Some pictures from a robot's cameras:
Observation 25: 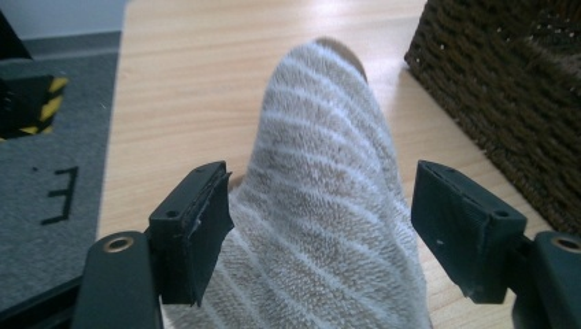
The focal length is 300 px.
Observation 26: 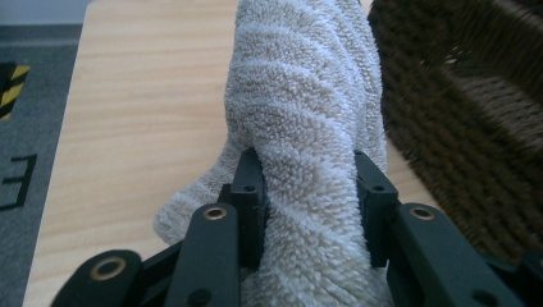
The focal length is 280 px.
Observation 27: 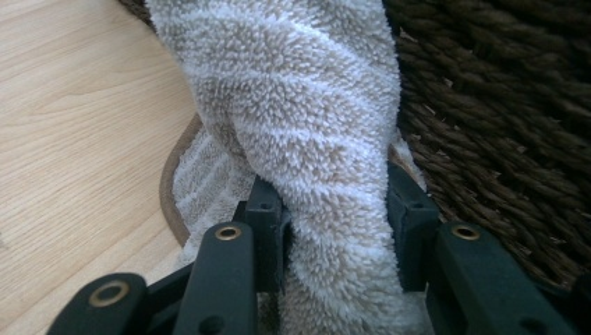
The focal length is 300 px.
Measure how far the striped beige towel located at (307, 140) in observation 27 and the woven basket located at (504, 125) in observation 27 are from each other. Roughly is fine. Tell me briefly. Around 7 cm.
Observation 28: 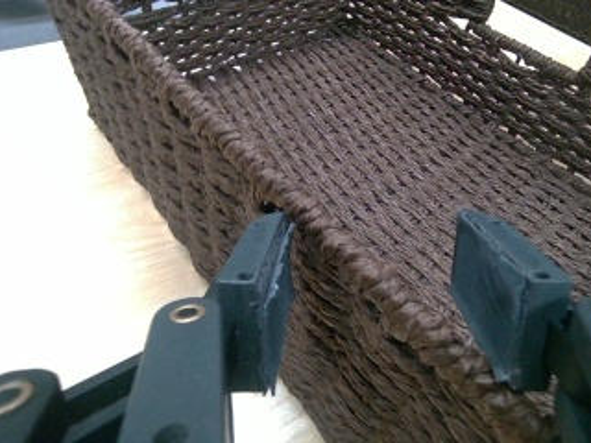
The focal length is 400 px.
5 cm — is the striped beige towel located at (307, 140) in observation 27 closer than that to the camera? No.
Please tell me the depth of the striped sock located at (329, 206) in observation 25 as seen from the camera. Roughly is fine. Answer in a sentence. The depth is 13 cm.
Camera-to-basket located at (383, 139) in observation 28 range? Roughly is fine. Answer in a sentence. It's 29 cm away.
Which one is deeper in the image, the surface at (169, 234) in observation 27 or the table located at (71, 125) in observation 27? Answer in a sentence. The farther one is the table located at (71, 125) in observation 27.
